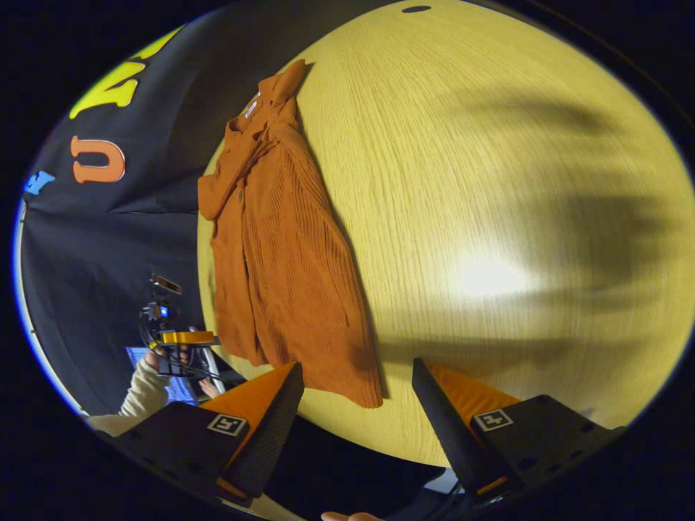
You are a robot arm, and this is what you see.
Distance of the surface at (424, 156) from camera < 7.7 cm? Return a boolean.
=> False
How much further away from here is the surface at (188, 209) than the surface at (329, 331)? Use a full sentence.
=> In this image, the surface at (188, 209) is behind the surface at (329, 331) by roughly 77.2 cm.
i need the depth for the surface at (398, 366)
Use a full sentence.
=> Relative to the camera, the surface at (398, 366) sits at a depth of 15.8 cm.
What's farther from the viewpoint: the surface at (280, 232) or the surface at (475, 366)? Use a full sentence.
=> Between the surface at (475, 366) and the surface at (280, 232), the one that lies farther from the camera is the surface at (280, 232).
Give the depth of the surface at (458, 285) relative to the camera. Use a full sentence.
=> From the viewpoint of this photo, the surface at (458, 285) is 12.9 cm away.
